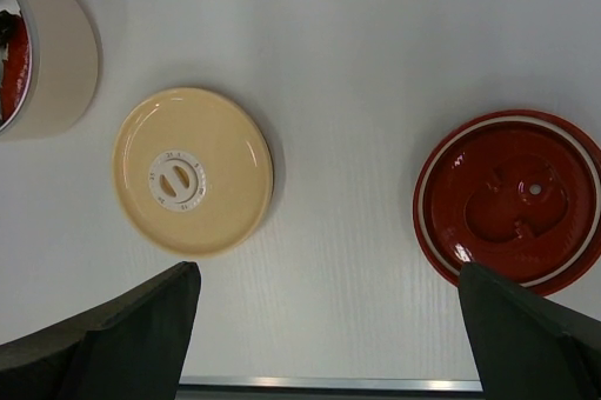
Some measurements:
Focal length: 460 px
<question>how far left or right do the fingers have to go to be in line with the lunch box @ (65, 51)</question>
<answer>Left by 0.162 m</answer>
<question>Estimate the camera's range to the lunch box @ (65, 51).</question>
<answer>0.280 m</answer>
